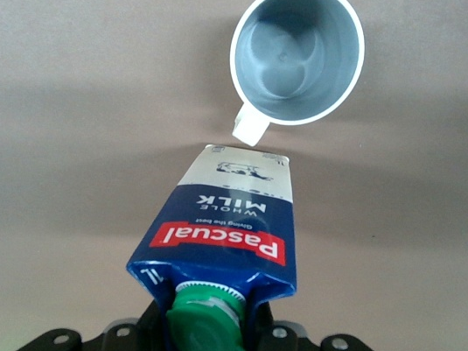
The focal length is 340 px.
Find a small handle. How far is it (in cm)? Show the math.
Position in the image: (251, 123)
Opposite edges: (240, 139), (258, 111)
Apparent span = sqrt((258 - 240)**2 + (139 - 111)**2) = 33 px
Physical span ~ 2.4 cm
Distance from the camera = focal length * physical span / apparent span = 340 * 2.4 / 33 = 24.7 cm
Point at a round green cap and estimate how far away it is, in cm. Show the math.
Position in the image: (205, 317)
Opposite edges: (173, 305), (241, 344)
Apparent span = sqrt((241 - 173)**2 + (344 - 305)**2) = 78 px
Physical span ~ 2.8 cm
Distance from the camera = focal length * physical span / apparent span = 340 * 2.8 / 78 = 12.2 cm
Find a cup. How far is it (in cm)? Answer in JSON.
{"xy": [297, 45], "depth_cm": 29.1}
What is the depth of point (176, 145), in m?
0.329
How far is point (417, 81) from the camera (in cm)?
29.7
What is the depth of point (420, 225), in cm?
34.8
